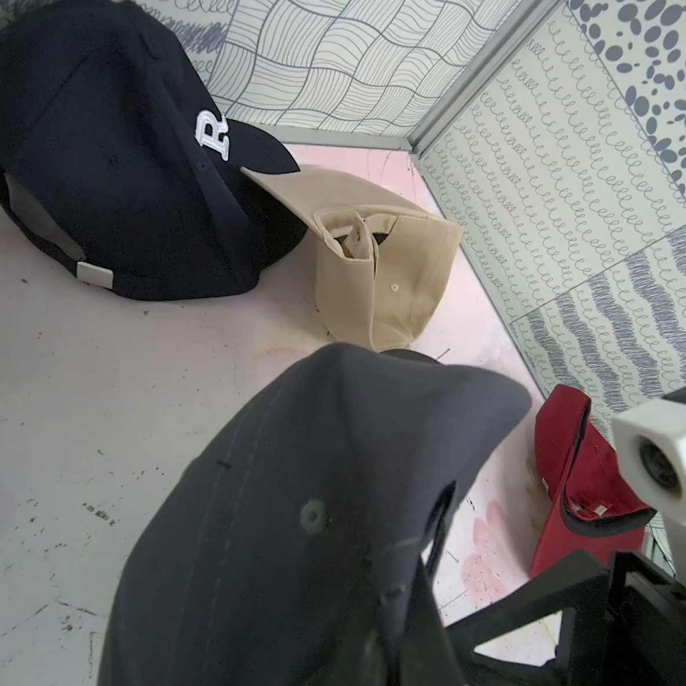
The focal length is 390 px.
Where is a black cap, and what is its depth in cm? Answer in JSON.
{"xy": [111, 152], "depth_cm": 24.1}
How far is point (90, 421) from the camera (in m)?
0.24
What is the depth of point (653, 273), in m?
0.55
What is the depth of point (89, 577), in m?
0.21
